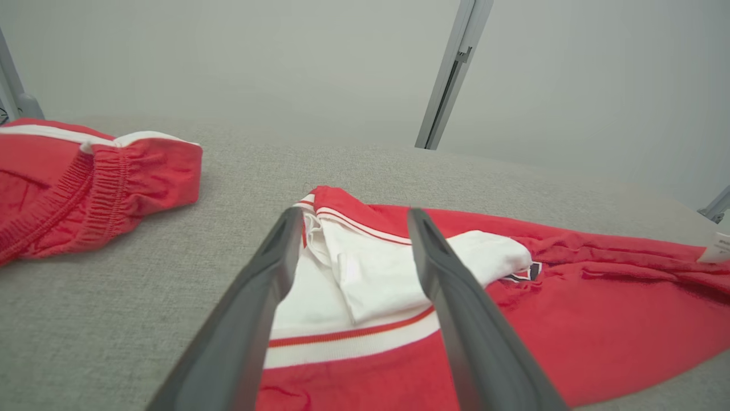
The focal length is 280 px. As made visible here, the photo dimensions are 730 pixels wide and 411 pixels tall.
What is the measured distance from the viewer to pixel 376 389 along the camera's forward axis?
0.142 m

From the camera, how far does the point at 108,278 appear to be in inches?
6.55

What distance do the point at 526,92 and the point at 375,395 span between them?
778 mm

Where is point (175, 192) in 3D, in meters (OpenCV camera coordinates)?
(-0.141, -0.004, 0.206)

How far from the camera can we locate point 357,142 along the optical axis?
40.4cm

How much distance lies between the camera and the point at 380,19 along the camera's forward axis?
589 millimetres

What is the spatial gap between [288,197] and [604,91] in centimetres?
86.5

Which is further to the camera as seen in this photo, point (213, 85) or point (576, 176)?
point (213, 85)

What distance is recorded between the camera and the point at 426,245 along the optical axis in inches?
3.37

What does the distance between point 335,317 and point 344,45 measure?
0.608 metres

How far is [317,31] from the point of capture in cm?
59.3

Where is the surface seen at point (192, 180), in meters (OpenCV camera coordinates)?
(-0.134, -0.014, 0.217)

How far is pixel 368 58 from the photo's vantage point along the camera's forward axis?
631mm

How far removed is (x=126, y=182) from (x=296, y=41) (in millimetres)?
537

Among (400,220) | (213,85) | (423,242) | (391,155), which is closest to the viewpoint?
(423,242)

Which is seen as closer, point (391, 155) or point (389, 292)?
point (389, 292)

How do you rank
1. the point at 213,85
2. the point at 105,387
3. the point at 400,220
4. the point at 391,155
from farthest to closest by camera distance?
the point at 213,85
the point at 391,155
the point at 400,220
the point at 105,387

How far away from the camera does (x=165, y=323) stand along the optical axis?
0.499 feet

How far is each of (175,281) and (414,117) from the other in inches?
25.82

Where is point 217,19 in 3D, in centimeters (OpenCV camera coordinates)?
(-30.6, -37.3, 56.7)

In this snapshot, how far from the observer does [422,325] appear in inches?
6.64

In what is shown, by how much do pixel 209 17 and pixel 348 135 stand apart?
39.0cm

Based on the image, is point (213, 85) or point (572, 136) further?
point (572, 136)
